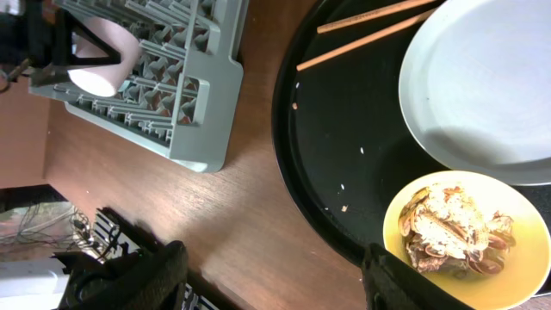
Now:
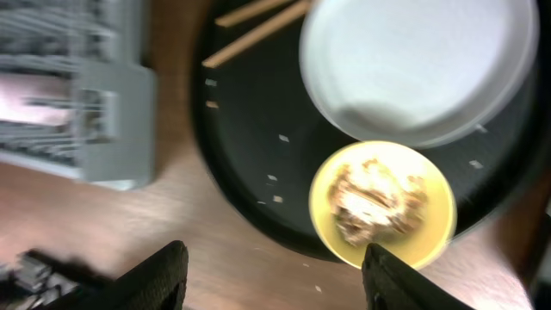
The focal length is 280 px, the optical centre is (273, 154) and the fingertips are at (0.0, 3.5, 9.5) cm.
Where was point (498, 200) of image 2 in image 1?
out of view
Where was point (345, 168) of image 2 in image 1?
[426, 192]
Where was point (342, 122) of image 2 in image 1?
[430, 146]
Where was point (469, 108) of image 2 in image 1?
out of view
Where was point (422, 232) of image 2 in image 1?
[501, 277]
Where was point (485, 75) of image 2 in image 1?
out of view
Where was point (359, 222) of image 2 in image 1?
[431, 250]
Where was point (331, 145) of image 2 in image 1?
[412, 167]
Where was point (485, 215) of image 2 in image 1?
out of view
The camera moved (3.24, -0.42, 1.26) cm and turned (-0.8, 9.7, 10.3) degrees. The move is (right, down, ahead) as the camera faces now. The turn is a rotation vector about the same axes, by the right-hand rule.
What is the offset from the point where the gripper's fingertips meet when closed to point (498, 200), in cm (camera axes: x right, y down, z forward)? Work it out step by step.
Same point in image 1: out of view, so can't triangulate
Depth by eye ≈ 24.8 cm
Right of the camera ≈ 20.3 cm
Down from the camera ≈ 4.1 cm
Offset = (right, down, depth) - fingertips = (20.3, 4.1, 24.8) - (0.0, 3.5, 9.5) = (20.3, 0.6, 15.3) cm
Would closing now pinch that exact spot? no
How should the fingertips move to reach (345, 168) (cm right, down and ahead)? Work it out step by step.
Same point in image 1: (426, 192)
Lens distortion: small
Corrected for the turn = (426, 192) rotated by (0.8, -9.7, -10.3) degrees = (373, 164)
Parallax in x = 373 - 345 = 28 px
Pixels from centre = 373 - 273 = 100 px
Depth = (focal length * move right - pixels from centre * move ahead) / parallax = (280 * 3.24 - 100 * 1.26) / 28 = (907.2 - 126) / 28 = 781.2 / 28 = 27.9 cm
Right of the camera = (x - centre x) * depth / focal length = (345 - 273) * 27.9 / 280 = 7.2 cm
Down from the camera = (y - centre y) * depth / focal length = (168 - 154) * 27.9 / 280 = 1.4 cm
Offset = (right, down, depth) - fingertips = (7.2, 1.4, 27.9) - (0.0, 3.5, 9.5) = (7.2, -2.1, 18.4) cm
Would closing now pinch that exact spot? no
